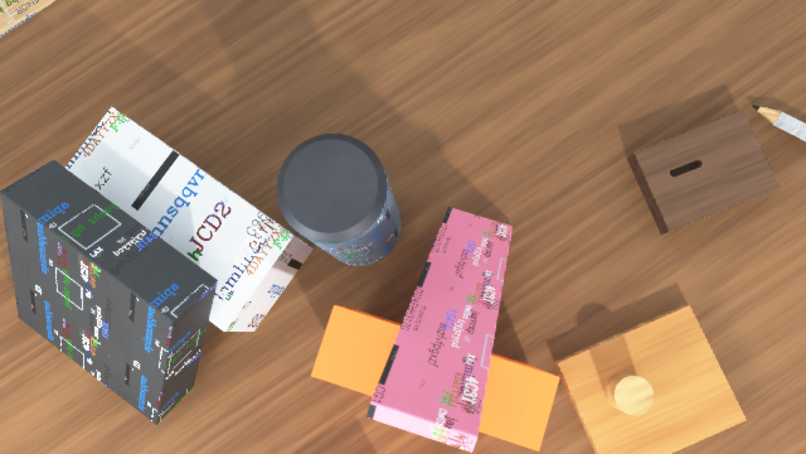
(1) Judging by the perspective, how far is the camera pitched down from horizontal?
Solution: Roughly 81°.
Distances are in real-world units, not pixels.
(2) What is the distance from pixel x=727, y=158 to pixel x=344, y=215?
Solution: Roughly 26cm.
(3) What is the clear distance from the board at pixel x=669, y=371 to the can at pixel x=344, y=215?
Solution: Roughly 12cm.
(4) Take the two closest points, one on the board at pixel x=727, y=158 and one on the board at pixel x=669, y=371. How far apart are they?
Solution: Roughly 5cm.
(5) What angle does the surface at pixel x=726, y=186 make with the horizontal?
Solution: Roughly 0°.
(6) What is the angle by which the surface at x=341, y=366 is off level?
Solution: Roughly 0°.
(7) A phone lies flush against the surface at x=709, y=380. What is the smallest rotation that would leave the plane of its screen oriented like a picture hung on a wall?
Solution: Roughly 90°.
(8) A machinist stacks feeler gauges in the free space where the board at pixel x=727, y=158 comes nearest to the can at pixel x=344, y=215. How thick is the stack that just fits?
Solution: Roughly 15cm.
